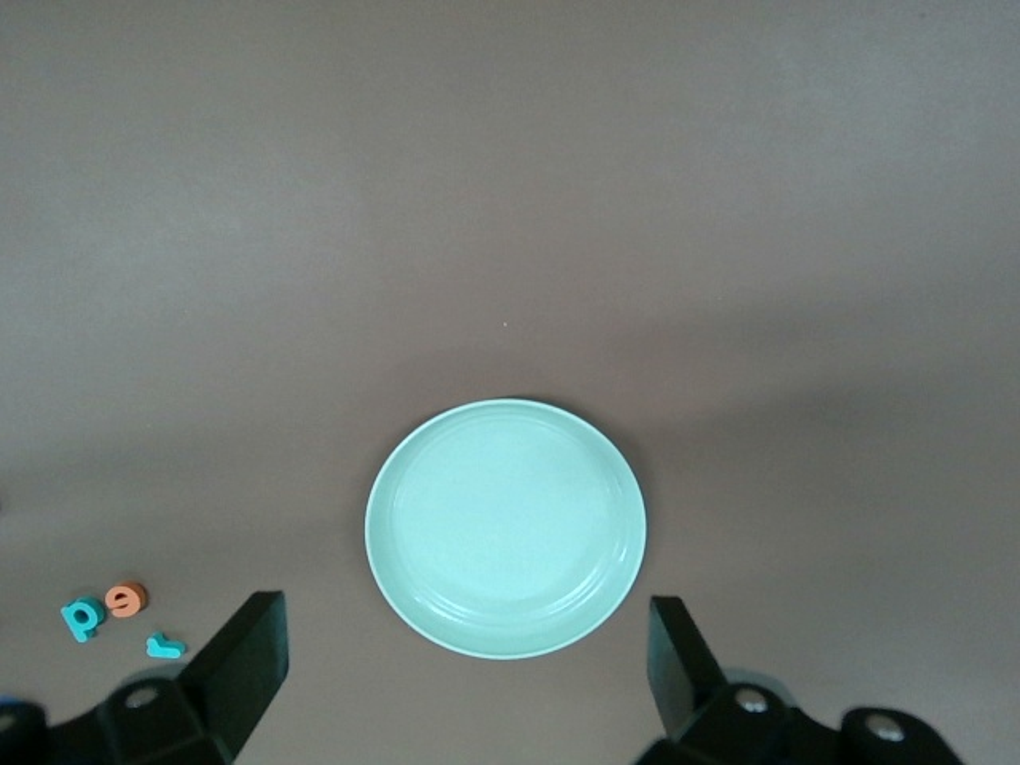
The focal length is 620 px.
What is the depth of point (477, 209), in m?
0.408
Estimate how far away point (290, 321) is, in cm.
42.4
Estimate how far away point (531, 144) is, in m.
0.399
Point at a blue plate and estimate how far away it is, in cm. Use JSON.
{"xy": [504, 518], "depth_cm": 45.4}
